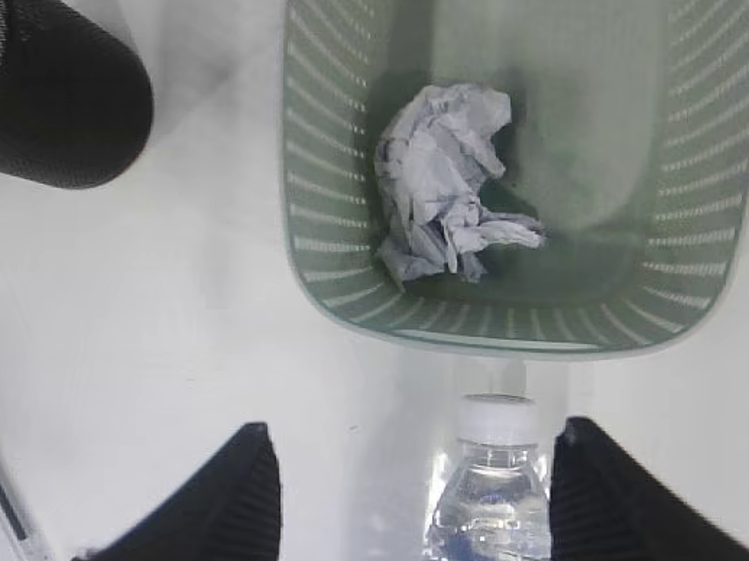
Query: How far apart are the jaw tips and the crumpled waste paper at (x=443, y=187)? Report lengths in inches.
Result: 6.6 in.
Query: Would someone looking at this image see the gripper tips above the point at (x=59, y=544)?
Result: Yes.
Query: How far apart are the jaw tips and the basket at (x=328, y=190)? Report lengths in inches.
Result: 6.8 in.
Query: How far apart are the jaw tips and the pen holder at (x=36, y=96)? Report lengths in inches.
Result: 8.9 in.
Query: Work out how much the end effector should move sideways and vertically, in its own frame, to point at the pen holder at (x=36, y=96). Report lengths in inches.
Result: 5.4 in to the left; 1.2 in up.
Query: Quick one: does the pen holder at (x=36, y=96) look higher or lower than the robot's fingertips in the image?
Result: Higher.
